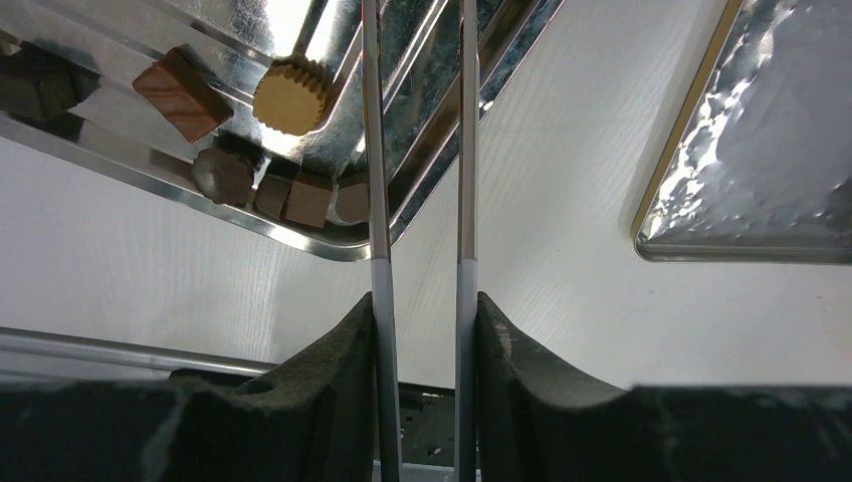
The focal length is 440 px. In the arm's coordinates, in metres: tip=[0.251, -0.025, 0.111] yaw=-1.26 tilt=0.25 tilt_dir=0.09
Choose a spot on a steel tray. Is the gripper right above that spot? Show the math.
Steel tray: pixel (114, 35)
Spot straight below the gripper: (418, 168)
Gap right in the picture: about -0.128 m
Gap up in the picture: about 0.067 m
Picture right, in the arm's axes = (cos(yaw), sin(yaw)) = (cos(-1.26), sin(-1.26)) = (0.306, -0.952)
Picture up, in the arm's axes = (-sin(yaw), cos(yaw)) = (0.952, 0.306)
Move = gap right * picture right + gap up * picture up = -0.128 * (0.306, -0.952) + 0.067 * (0.952, 0.306) = (0.025, 0.142) m
Target = tip + move = (0.251, -0.025) + (0.025, 0.142) = (0.276, 0.117) m
Distance to move = sqrt(0.025^2 + 0.142^2) = 0.144 m
Lined up (within 0.02 m)? 0.144 >= 0.02, so no
